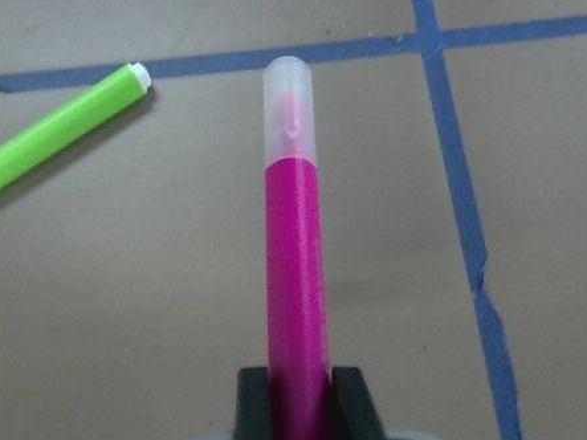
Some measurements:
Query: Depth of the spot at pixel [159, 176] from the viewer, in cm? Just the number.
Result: 26.6
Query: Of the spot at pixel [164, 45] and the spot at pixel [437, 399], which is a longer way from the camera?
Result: spot at pixel [164, 45]
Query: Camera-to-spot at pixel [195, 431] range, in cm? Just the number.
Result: 23.8
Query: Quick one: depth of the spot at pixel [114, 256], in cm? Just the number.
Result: 25.6
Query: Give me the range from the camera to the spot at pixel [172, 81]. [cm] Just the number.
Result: 27.9
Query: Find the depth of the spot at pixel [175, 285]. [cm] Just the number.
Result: 25.3
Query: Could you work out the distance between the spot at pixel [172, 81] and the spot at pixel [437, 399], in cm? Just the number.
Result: 17.6
